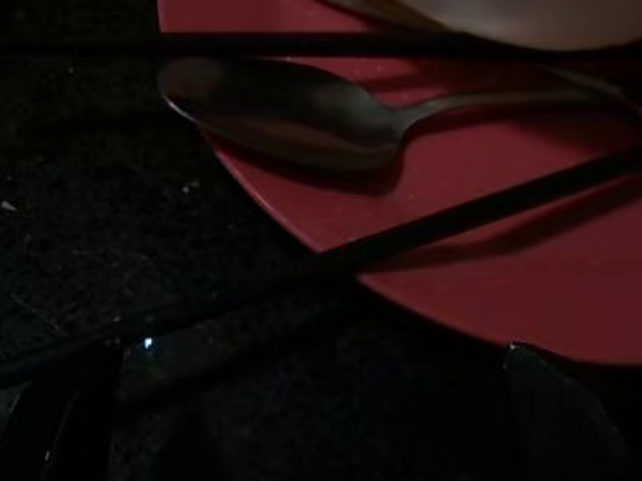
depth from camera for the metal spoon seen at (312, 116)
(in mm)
161mm
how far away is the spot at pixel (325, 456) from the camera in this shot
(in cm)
13.5cm
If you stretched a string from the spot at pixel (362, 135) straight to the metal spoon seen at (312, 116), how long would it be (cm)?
1.3cm
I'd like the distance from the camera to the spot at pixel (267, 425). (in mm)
136mm
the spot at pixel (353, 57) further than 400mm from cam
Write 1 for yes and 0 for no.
0
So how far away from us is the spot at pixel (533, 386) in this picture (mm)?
102mm
